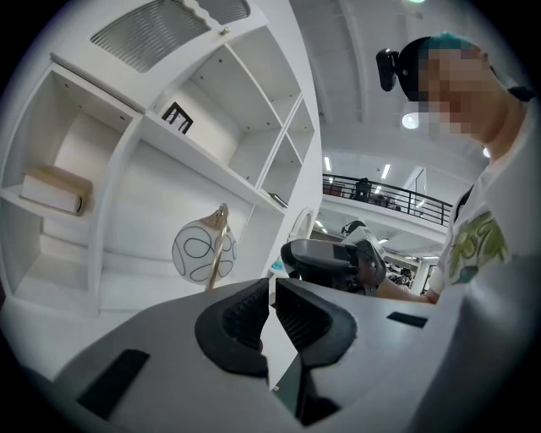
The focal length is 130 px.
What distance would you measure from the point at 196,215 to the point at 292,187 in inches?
21.18

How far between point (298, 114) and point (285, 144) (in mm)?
305

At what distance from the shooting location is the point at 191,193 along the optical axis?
503 millimetres

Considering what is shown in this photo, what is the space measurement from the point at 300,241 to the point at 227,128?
659mm

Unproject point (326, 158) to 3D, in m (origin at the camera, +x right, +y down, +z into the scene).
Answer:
(2.603, -2.676, 5.419)

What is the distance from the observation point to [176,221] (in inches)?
18.72

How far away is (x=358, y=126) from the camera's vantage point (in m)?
3.74

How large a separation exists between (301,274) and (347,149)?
6388 millimetres

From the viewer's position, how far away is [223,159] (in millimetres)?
583

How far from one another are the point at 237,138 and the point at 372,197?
4801 millimetres

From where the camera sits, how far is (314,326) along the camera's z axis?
61mm

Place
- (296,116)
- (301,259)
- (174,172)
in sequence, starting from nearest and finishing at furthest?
(301,259)
(174,172)
(296,116)

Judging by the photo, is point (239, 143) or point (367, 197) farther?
point (367, 197)

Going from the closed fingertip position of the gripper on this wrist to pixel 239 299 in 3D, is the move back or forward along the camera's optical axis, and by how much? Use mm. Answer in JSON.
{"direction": "back", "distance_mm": 39}

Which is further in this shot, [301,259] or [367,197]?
[367,197]

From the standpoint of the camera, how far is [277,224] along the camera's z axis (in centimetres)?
74.0

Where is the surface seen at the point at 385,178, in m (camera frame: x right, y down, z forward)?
(5.413, -1.787, 4.750)

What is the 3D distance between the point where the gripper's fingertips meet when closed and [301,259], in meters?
0.04

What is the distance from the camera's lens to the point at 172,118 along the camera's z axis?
0.32m

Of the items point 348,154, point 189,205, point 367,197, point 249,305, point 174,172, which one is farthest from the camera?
point 348,154

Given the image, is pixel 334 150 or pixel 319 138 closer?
pixel 319 138

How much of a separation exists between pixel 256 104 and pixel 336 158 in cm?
615.9

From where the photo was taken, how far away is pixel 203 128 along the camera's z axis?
453 mm

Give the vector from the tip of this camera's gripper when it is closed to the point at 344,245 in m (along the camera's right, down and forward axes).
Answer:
(0.087, -0.014, 0.041)

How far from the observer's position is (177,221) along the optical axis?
18.93 inches

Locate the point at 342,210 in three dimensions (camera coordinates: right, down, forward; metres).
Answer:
(2.233, -0.168, 3.674)

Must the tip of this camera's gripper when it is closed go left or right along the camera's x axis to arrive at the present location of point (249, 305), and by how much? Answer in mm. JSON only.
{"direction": "left", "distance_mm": 23}
